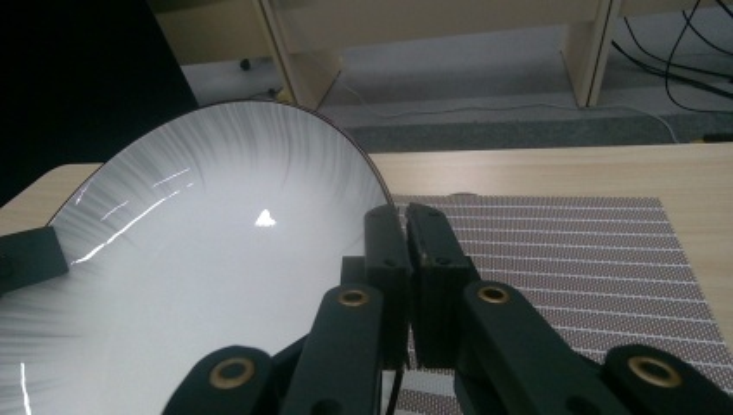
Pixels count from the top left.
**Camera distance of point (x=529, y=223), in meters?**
Close to 0.281 meters.

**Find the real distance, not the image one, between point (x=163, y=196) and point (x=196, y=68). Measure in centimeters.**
Approximately 274.4 centimeters.

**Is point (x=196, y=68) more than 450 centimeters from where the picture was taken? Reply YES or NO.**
NO

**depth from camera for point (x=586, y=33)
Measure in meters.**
Depth: 1.297 meters.

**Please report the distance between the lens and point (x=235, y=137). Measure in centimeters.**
Somewhere near 17.7 centimeters.

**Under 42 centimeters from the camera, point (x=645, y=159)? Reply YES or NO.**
YES

